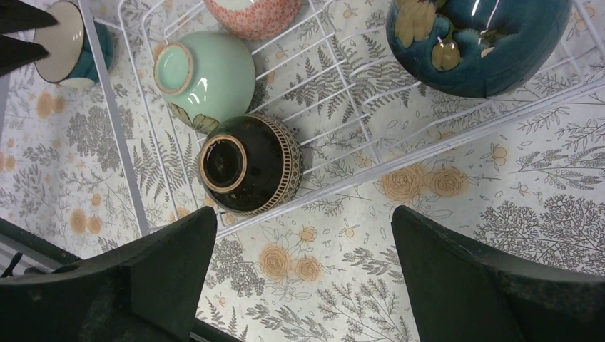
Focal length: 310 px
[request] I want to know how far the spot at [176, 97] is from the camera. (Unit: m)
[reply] 0.317 metres
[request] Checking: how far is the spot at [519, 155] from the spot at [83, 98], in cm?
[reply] 60.3 centimetres
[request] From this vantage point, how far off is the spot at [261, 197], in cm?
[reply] 29.0 centimetres
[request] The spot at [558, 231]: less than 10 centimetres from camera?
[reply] no
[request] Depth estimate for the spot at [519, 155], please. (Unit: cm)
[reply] 27.1 centimetres
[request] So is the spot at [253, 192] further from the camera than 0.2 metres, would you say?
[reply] yes
